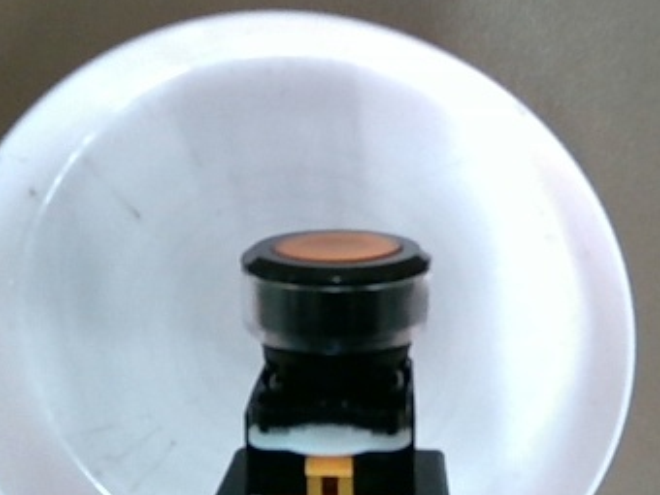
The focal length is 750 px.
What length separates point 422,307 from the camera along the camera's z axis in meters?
0.136

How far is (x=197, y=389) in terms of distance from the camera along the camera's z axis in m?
0.224

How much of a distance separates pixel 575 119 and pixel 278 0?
8.5 cm

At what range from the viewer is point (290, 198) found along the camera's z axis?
0.671 feet

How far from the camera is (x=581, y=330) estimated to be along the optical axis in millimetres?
202

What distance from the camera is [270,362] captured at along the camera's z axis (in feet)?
0.445

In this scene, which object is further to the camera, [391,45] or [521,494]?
[521,494]

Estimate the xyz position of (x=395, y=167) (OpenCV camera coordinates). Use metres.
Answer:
(0.017, -0.021, 0.198)

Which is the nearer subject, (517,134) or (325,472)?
(325,472)

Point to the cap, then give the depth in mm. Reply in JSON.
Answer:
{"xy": [336, 253], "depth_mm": 141}

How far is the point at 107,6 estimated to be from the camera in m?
0.199

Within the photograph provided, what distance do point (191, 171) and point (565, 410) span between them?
123 millimetres

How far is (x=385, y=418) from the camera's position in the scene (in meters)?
0.126

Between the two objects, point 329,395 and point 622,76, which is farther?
point 622,76

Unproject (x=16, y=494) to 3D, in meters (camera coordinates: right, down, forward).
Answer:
(-0.090, 0.071, 0.226)

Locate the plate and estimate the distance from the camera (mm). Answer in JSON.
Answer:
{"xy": [98, 321], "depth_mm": 220}

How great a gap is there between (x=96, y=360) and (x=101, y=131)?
67mm

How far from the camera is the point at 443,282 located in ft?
0.678

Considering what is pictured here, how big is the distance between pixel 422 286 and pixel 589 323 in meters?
0.086
